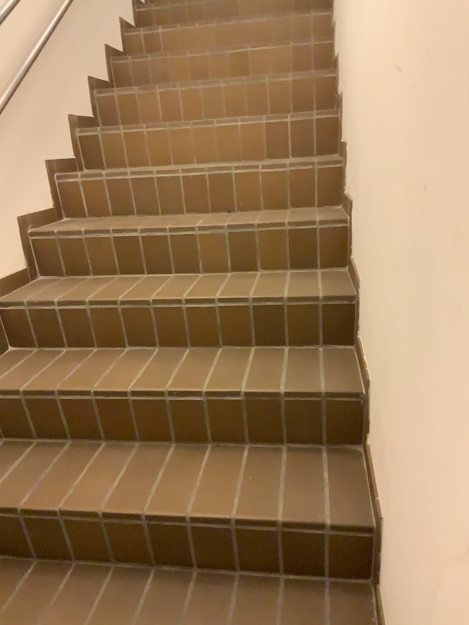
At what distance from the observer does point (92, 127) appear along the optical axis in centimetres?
242

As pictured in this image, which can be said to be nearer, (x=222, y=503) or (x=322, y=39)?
(x=222, y=503)

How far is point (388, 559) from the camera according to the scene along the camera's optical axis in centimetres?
95

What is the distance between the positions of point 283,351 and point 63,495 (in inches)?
29.1

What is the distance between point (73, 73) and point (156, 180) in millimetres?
715

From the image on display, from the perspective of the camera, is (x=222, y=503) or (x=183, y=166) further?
(x=183, y=166)

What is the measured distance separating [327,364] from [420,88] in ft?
3.14

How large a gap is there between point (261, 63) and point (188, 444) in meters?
2.10

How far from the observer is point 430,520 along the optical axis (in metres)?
0.62

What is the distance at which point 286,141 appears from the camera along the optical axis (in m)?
2.21

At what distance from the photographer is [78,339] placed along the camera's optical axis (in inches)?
68.5

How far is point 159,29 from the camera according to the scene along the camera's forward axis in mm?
3125

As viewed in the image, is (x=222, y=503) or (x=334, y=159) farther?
(x=334, y=159)

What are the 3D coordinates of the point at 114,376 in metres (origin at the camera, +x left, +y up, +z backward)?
(0.35, -0.21, -1.53)

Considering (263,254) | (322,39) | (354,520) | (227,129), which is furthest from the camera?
(322,39)

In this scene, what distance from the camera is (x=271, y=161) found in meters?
2.10

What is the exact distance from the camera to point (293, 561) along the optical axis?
48.2 inches

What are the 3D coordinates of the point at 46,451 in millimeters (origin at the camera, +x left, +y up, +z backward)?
(536, -419, -1487)

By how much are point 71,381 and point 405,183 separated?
1.12m

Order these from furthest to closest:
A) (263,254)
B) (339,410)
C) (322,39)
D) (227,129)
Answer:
(322,39)
(227,129)
(263,254)
(339,410)

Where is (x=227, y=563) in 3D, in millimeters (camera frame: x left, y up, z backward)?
(15, -626, -1257)

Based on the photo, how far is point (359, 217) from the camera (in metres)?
1.41

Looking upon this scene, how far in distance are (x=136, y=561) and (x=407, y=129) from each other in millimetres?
1155
